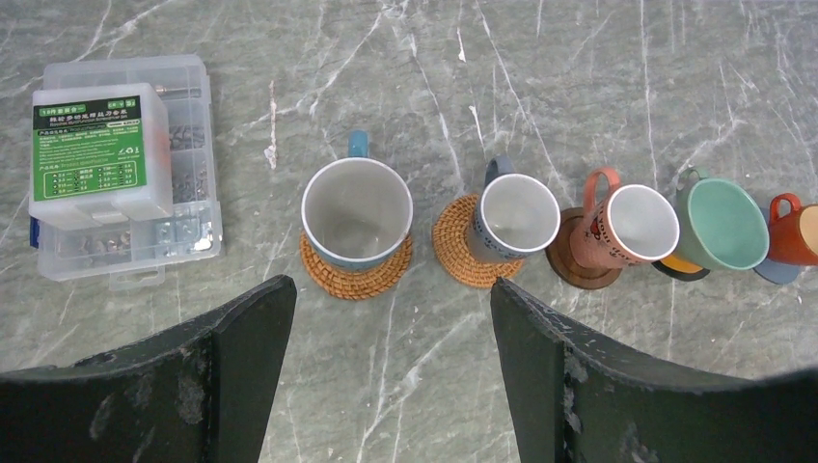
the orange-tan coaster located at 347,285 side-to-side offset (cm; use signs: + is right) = -5.2
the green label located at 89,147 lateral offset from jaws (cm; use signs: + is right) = -23.9
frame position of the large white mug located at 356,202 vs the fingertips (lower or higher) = higher
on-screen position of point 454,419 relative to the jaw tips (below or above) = below
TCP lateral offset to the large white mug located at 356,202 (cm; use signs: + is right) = -4.2
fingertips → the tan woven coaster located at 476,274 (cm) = 27.6
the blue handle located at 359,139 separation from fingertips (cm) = 22.0
